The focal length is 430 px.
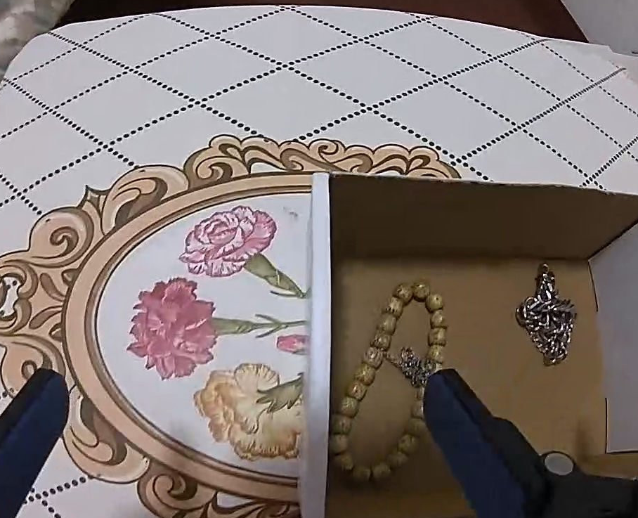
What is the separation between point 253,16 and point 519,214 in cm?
23.4

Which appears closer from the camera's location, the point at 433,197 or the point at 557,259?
the point at 433,197

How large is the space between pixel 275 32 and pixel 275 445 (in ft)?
0.863

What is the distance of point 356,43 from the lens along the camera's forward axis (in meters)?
0.278

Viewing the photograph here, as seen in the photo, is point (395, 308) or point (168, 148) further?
point (168, 148)

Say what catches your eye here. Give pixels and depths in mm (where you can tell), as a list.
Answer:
- wooden bead bracelet (381,379)
- open cardboard box (485,211): 176 mm
- white patterned table (240,83): 255 mm
- bunched silver chain (548,316)

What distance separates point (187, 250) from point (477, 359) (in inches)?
6.14

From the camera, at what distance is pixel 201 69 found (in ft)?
0.847

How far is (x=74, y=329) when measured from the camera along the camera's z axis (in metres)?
0.190

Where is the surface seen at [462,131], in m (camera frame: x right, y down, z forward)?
(0.093, -0.079, 0.255)

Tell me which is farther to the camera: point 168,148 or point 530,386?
point 168,148

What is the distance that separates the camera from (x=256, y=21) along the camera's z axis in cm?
28.0

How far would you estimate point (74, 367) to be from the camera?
18.3 centimetres

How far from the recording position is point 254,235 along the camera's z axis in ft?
0.712

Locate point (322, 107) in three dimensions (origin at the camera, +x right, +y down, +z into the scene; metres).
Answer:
(0.004, -0.092, 0.252)

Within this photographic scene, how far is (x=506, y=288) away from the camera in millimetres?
216

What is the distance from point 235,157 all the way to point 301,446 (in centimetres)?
15.6

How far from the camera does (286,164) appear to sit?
0.235 meters
